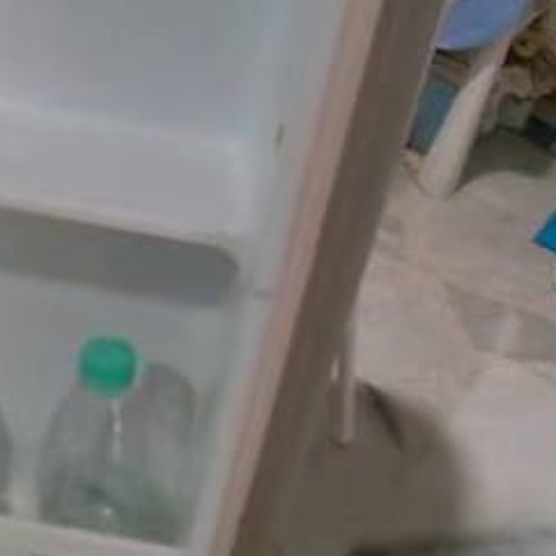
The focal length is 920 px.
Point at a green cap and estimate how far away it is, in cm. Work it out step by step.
Pixel: (106, 361)
Opposite edges: (107, 338), (107, 396)
Size in pixels = 396 - 338 = 58 px
Real size ~ 3.2 cm
Distance = focal length * real size / size in pixels = 920 * 3.2 / 58 = 50.8 cm
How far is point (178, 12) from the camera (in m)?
0.400
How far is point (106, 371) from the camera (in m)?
0.475
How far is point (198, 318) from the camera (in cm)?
46.0
